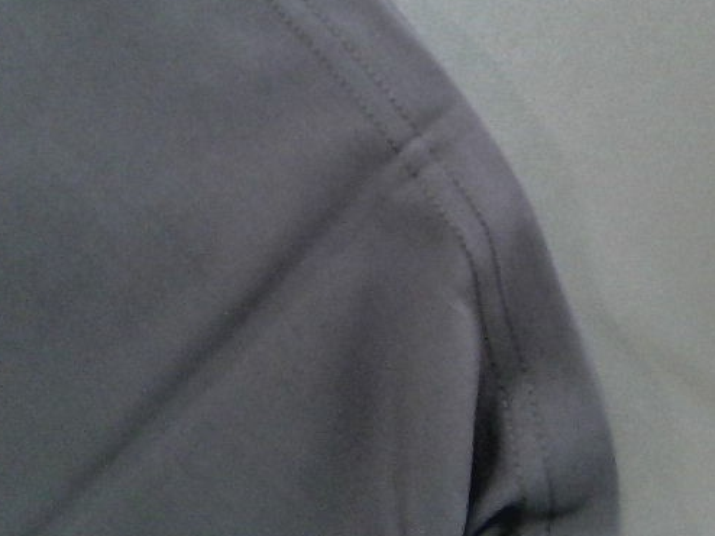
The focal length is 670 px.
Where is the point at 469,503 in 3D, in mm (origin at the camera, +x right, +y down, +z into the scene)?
(24, 51, 142)

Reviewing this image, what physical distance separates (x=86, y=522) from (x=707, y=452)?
139 mm

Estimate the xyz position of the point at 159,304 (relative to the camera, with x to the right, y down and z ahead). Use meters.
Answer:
(-0.045, 0.008, 0.154)

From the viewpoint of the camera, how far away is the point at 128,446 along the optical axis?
0.488ft

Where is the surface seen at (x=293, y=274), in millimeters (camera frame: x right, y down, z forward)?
(-15, 2, 154)

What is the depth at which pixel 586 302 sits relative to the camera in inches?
6.03

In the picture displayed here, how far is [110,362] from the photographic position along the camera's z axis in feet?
0.502

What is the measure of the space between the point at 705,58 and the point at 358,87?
0.082m

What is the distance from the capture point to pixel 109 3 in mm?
169

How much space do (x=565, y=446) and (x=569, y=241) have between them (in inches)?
1.84

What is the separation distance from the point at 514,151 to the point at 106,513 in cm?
12.3

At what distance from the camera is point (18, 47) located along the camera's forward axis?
16.8 centimetres

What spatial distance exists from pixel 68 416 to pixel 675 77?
0.526ft

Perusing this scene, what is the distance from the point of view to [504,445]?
14.3 centimetres

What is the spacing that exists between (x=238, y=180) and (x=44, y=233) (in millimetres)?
47

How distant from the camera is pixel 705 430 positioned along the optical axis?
149 mm

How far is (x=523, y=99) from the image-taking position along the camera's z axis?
0.520 feet

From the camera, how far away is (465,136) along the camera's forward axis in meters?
0.156
